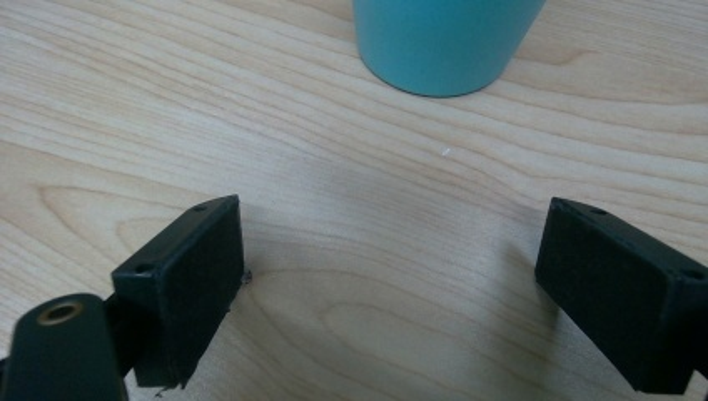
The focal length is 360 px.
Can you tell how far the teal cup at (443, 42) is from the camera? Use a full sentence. The z-distance from the camera to the teal cup at (443, 42) is 106 mm.
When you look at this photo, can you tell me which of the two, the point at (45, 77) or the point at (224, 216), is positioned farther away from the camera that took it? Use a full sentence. From the camera's viewpoint, the farther of the point at (45, 77) and the point at (224, 216) is the point at (45, 77).
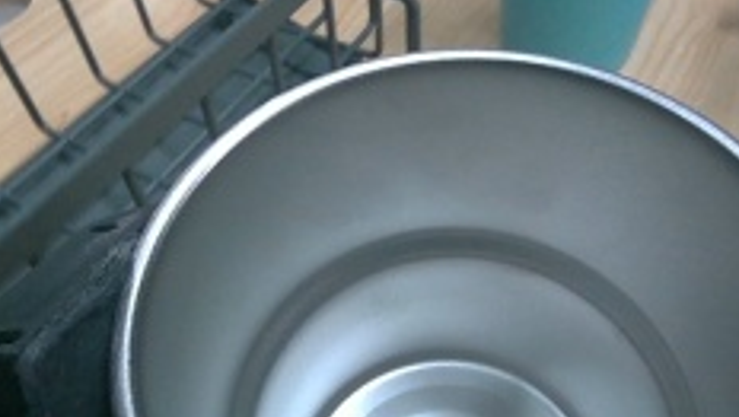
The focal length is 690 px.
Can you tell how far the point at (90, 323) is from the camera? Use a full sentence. The z-distance from the camera to the point at (90, 323) is 72 mm.
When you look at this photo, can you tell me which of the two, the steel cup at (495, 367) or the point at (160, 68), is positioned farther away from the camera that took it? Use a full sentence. From the camera's viewpoint, the farther of the steel cup at (495, 367) and the point at (160, 68) is the point at (160, 68).
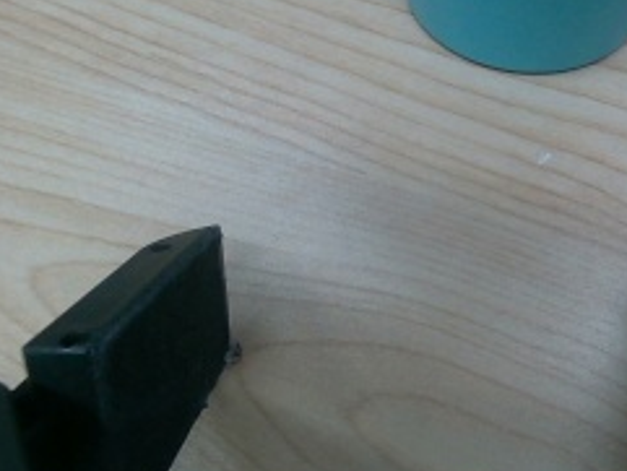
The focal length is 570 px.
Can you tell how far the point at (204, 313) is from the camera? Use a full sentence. The z-distance from the camera to the point at (204, 313) is 83 mm.
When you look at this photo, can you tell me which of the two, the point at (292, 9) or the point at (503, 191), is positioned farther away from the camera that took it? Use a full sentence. From the camera's viewpoint, the farther of the point at (292, 9) and the point at (503, 191) is the point at (292, 9).
